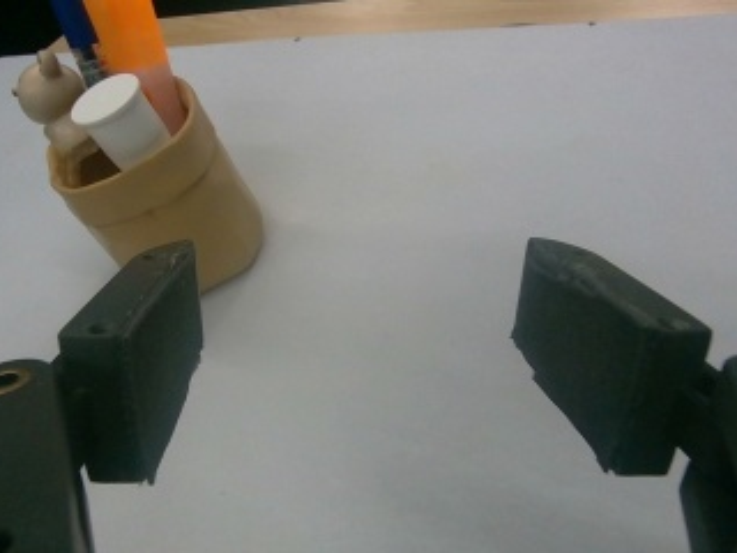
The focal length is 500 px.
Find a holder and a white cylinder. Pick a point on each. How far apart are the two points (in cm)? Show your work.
Holder: at (180, 199), depth ≈ 19.5 cm
White cylinder: at (111, 111), depth ≈ 16.7 cm
Difference across the image ≈ 2.9 cm
Depth difference = 19.5 − 16.7 = 2.8 cm
Distance = √(difference across the image² + depth difference²) = √(2.9² + 2.8²) = 4.0 cm
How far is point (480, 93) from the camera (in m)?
0.278
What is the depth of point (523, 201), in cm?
22.0
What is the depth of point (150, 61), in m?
0.201
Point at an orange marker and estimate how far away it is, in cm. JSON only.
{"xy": [146, 51], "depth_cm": 19.9}
